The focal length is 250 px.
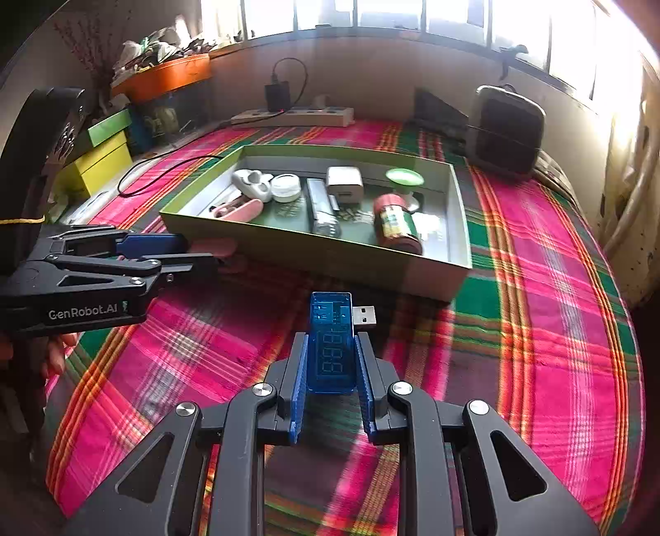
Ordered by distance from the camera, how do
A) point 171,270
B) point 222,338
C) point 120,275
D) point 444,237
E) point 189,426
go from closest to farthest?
point 189,426, point 120,275, point 171,270, point 222,338, point 444,237

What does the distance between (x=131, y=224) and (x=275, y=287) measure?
0.231 metres

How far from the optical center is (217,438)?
61mm

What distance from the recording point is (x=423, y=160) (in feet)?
0.730

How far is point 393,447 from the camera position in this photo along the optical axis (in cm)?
10.1

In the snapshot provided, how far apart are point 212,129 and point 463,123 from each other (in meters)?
0.560

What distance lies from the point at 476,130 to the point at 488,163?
0.053 metres

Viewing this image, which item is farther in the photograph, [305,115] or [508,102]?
[305,115]

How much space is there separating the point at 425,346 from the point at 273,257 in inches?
4.58

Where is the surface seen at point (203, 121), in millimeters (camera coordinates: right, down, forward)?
(-343, -424, 536)

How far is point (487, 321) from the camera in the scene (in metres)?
0.145

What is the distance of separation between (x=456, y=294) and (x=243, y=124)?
52.2cm

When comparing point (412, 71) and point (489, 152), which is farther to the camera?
point (412, 71)

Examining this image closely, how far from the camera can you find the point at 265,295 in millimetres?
166

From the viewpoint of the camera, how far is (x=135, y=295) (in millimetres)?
81

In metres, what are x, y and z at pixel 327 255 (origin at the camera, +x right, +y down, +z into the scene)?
(-0.001, -0.013, 0.157)

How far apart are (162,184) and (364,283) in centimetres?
33.7

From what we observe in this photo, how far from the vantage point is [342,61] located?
393mm

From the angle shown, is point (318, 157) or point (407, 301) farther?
point (318, 157)

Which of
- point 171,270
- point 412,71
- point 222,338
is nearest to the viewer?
point 171,270

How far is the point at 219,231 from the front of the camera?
0.554 ft

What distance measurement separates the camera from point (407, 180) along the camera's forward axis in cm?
19.9

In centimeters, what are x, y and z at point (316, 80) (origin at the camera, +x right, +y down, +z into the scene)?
(-2.8, -43.7, 43.9)
